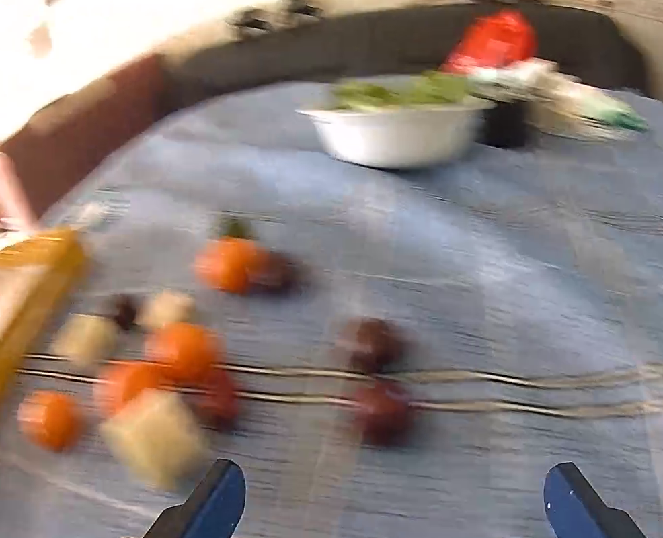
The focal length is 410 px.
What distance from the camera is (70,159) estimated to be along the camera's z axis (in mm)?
1304

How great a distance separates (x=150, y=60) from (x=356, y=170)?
72.65 inches

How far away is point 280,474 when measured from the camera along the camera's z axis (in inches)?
6.40

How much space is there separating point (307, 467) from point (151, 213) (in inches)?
13.48

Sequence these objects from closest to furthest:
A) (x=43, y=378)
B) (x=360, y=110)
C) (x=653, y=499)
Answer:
(x=653, y=499), (x=43, y=378), (x=360, y=110)

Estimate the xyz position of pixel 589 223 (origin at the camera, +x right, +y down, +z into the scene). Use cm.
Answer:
(17.3, -3.9, 24.4)

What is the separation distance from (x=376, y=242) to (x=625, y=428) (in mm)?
192

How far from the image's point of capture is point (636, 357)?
157mm

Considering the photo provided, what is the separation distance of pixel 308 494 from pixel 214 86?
5.627 feet

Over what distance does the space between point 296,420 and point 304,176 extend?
236 millimetres

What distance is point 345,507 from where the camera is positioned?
14.4 centimetres

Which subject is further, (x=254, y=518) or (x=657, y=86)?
(x=657, y=86)

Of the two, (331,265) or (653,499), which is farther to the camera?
(331,265)

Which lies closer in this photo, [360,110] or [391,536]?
[391,536]

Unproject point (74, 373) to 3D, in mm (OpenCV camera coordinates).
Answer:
(-191, 64, 253)

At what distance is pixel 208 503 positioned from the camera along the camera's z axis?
8.1 cm

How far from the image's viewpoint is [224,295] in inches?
10.81

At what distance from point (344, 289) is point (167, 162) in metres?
0.431

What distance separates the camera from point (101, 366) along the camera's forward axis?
9.52 inches

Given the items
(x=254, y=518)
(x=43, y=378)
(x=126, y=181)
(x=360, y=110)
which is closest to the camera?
(x=254, y=518)

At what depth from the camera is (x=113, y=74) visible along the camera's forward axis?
148.7 centimetres

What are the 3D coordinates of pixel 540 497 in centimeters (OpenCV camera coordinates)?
(7.9, 8.5, 12.4)

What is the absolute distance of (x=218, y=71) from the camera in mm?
1531
